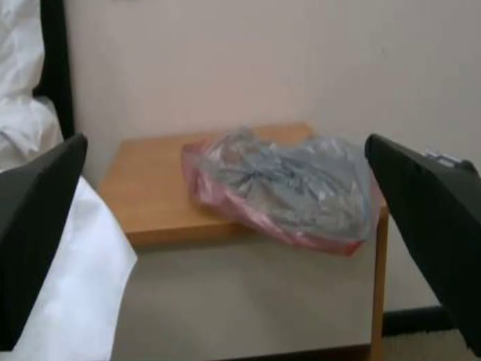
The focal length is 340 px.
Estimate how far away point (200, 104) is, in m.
0.714
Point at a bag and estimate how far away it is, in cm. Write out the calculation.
Location: (309, 193)
Opposite edges: (181, 167), (378, 203)
Apparent span = sqrt((378 - 181)^2 + (203 - 167)^2) = 200 px
Real span: about 23.1 cm
Distance from the camera = focal length * real span / apparent span = 340 * 23.1 / 200 = 39.3 cm
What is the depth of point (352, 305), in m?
0.435
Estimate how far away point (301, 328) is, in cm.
43.8
